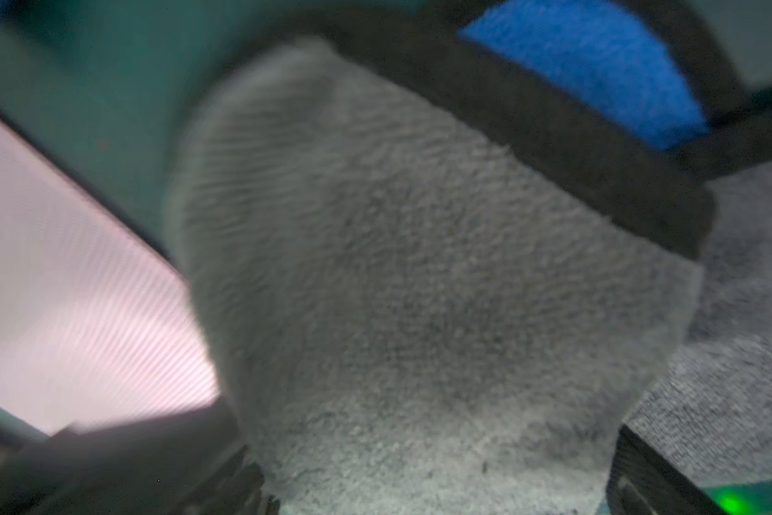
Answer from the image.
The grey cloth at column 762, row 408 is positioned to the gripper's right.
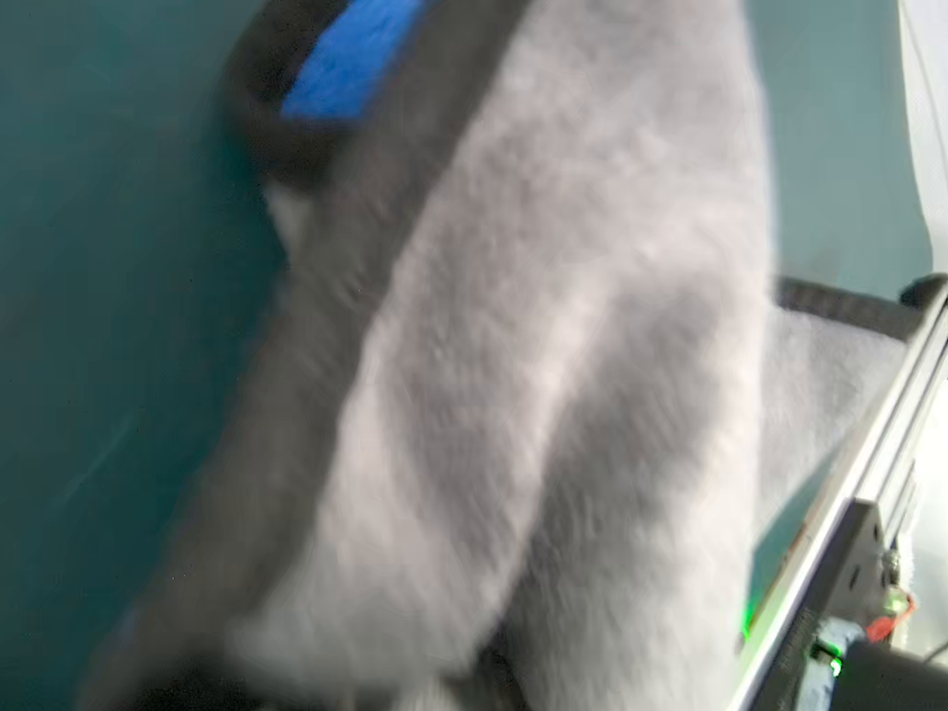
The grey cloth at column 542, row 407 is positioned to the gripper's right.
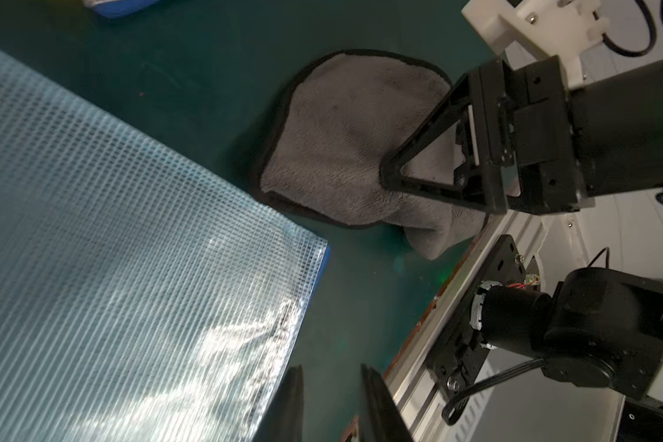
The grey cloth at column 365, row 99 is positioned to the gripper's right.
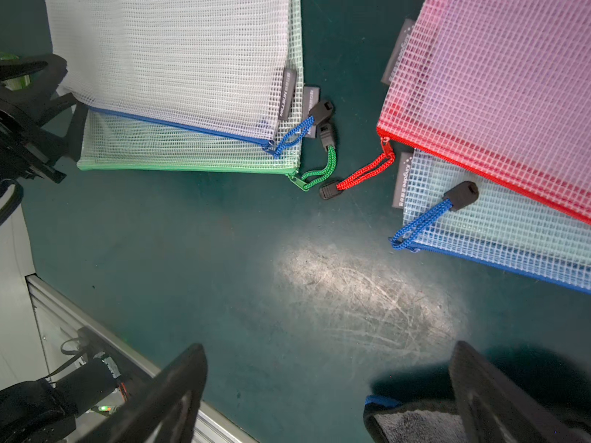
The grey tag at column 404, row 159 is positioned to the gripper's right.
